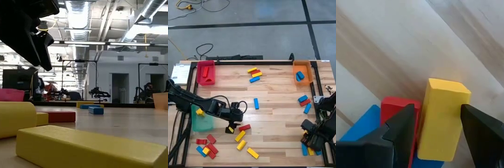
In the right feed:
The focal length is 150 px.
Q: The red bar seen at 395,107: offset from the fingertips, in the hand frame?
1. 31 mm to the right, then 2 mm up, then 0 mm forward
2. 31 mm to the left, then 2 mm up, then 0 mm forward
A: 2.
Q: Left/right offset of the upright yellow bar seen at 441,116 with respect to the end effector?
A: 2 mm to the right
